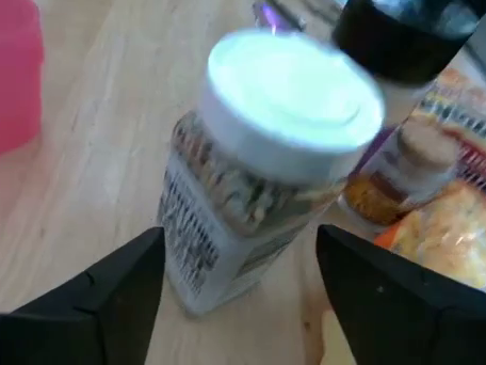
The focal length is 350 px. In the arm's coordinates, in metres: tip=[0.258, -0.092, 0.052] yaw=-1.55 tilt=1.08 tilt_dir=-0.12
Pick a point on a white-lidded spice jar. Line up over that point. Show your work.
White-lidded spice jar: at (262, 178)
Where the gripper would land: (238, 237)
Error right in the picture ≈ -0.004 m
Error up in the picture ≈ -0.002 m
Picture right, in the arm's axes = (cos(yaw), sin(yaw)) = (cos(-1.55), sin(-1.55)) = (0.021, -1.000)
Picture up, in the arm's axes = (-sin(yaw), cos(yaw)) = (1.000, 0.021)
Move = error right × picture right + error up × picture up = -0.004 × (0.021, -1.000) + (-0.002) × (1.000, 0.021) = (-0.002, 0.004) m
New position = tip + move = (0.258, -0.092) + (-0.002, 0.004) = (0.256, -0.088) m
Distance to move = √((-0.002)² + 0.004²) = 0.004 m
Lined up before moving (within 0.02 m)? 0.004 < 0.02, so yes
